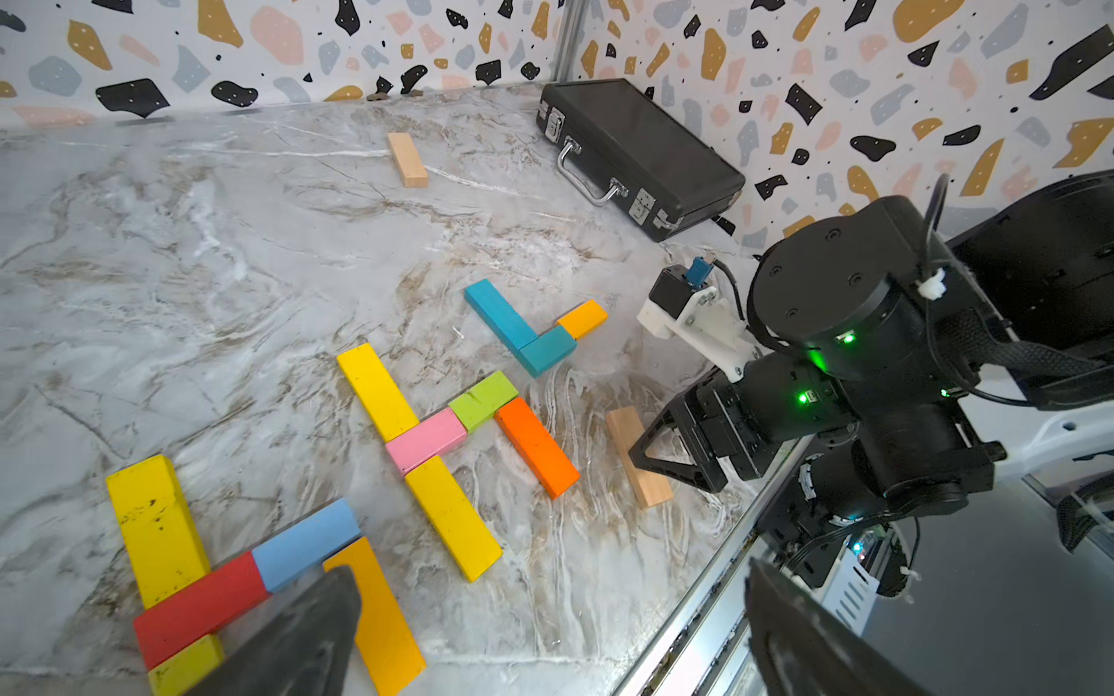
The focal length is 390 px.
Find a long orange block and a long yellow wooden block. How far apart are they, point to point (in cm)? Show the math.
Long orange block: at (536, 446), depth ≈ 34.6 cm
Long yellow wooden block: at (377, 392), depth ≈ 33.1 cm
Offset in the image plane ≈ 14.2 cm
Depth offset = 34.6 − 33.1 = 1.5 cm
Total distance = √(offset in the image plane² + depth offset²) = √(14.2² + 1.5²) = 14.3 cm
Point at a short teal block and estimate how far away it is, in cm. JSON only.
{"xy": [547, 351], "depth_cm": 40.2}
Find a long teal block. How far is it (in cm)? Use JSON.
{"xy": [496, 314], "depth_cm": 41.0}
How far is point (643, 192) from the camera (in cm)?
55.1
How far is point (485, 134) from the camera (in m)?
0.604
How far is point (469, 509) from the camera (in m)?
0.303
